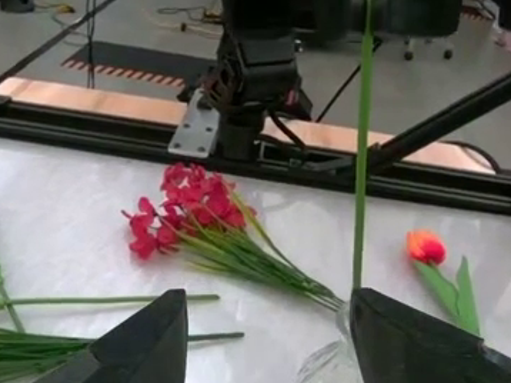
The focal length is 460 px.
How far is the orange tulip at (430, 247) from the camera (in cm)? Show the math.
True size ≈ 3.5 cm
Endpoints: (407, 247), (444, 247)
Size in pixels = 444 - 407 = 37 px
Depth = focal length * true size / size in pixels = 460 * 3.5 / 37 = 43.5 cm
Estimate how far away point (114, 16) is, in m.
3.67
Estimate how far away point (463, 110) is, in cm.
49.3
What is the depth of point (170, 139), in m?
0.61
